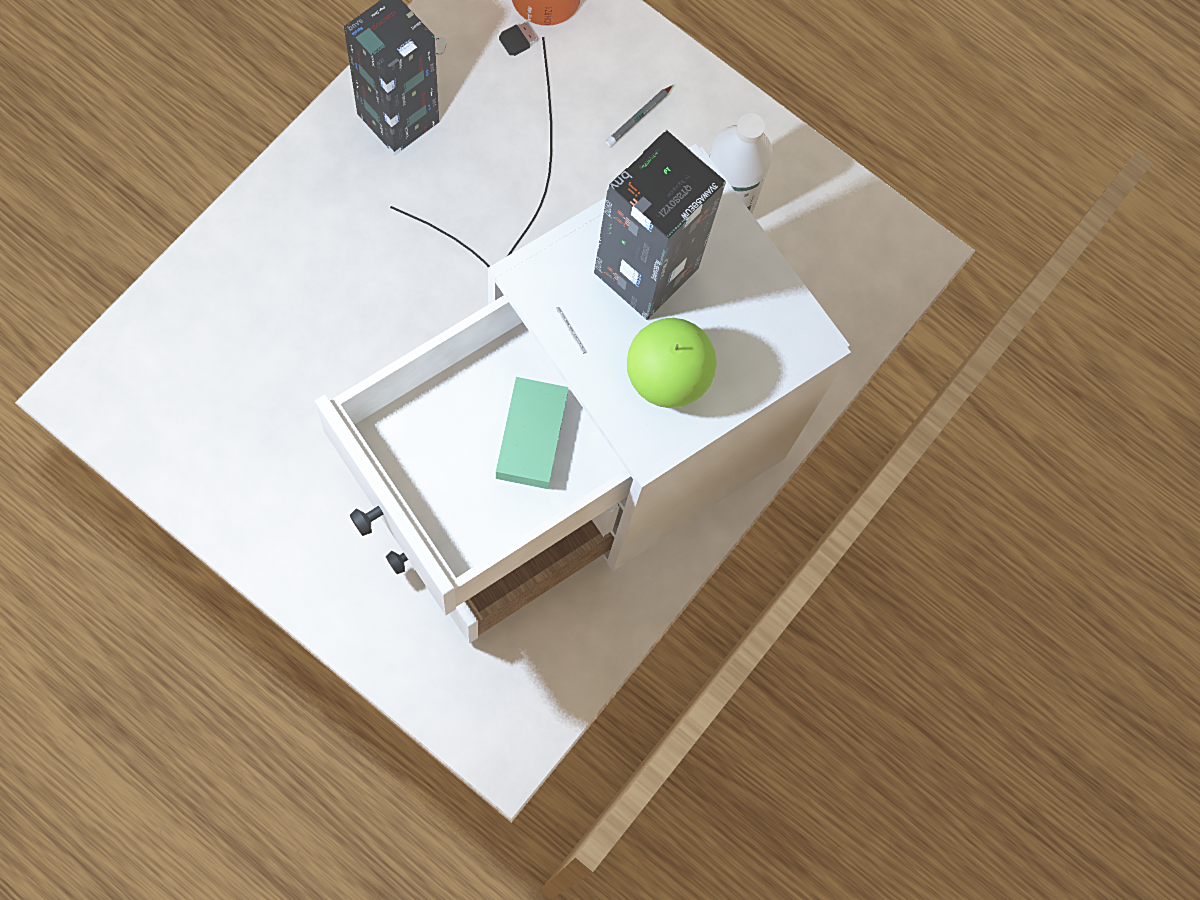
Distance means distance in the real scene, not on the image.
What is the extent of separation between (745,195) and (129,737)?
124.2 cm

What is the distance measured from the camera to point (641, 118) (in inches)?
81.58

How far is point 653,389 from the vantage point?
5.020 feet

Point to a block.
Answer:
(531, 433)

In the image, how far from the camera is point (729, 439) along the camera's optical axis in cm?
162.5

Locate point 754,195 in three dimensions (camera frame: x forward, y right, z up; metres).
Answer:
(1.960, 0.179, 0.295)

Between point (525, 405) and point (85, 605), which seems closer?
point (525, 405)

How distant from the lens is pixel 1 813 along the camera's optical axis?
8.011 feet

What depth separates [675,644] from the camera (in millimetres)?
2576

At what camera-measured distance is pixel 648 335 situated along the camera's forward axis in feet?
5.03

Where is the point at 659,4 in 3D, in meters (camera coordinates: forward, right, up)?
(2.883, 0.102, 0.760)

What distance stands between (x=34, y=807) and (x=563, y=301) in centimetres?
132.4

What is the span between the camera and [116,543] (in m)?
2.56

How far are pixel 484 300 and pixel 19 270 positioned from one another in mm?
1040

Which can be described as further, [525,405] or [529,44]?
[529,44]

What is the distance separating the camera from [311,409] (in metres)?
1.95

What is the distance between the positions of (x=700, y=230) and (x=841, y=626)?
1226 millimetres

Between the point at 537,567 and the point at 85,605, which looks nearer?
the point at 537,567
